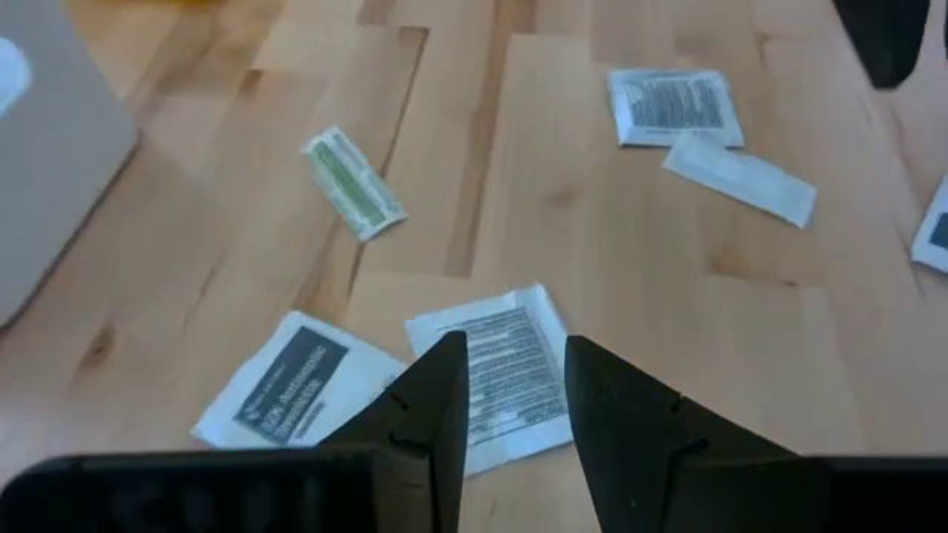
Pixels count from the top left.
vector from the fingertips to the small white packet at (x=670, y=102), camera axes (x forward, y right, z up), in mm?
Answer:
(117, 81, 99)
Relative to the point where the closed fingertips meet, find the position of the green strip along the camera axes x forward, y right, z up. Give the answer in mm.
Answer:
(94, -64, 55)
